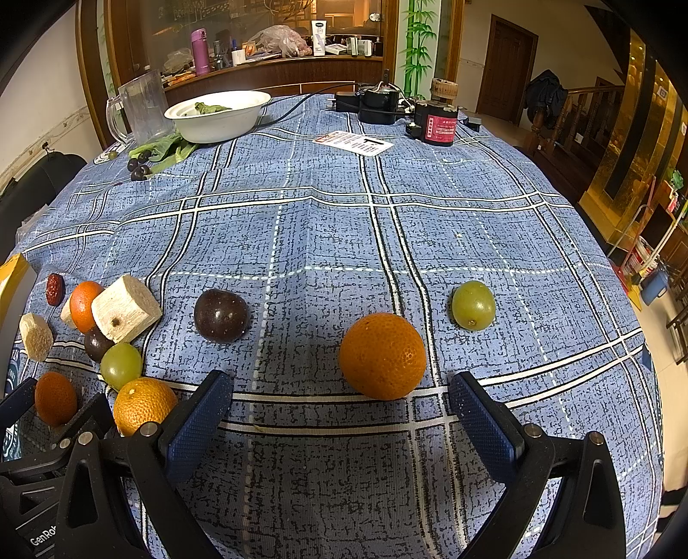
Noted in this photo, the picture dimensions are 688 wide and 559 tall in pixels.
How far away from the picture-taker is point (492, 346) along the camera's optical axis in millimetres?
120

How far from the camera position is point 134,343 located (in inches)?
4.56

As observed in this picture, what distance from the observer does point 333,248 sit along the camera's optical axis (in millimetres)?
160

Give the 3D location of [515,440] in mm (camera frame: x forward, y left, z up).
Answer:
(56, -52, -42)

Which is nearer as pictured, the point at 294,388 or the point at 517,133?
the point at 294,388

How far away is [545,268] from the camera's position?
152 millimetres

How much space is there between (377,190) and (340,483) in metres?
0.202

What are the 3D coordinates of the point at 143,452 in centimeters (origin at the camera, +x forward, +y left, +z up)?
(4.9, 5.6, -4.4)

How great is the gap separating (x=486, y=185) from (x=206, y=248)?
250 millimetres

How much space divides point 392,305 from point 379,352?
0.162ft

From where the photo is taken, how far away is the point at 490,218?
0.605 feet

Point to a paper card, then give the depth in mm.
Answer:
(359, 144), 262 mm

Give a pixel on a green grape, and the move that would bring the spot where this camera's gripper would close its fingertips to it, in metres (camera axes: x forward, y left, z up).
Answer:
(473, 305), offset (-0.014, -0.063, 0.032)

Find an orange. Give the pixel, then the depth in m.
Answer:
[382, 355], 0.089 m

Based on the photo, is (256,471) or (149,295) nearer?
(256,471)

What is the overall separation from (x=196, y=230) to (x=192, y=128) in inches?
7.41

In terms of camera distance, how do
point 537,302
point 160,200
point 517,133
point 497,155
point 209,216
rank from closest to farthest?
point 537,302 < point 209,216 < point 160,200 < point 497,155 < point 517,133

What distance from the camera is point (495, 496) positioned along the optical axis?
0.247ft

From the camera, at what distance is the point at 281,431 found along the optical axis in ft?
0.322

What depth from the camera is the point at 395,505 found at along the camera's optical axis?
0.079 metres

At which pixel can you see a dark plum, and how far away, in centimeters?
[220,315], 11.1 centimeters
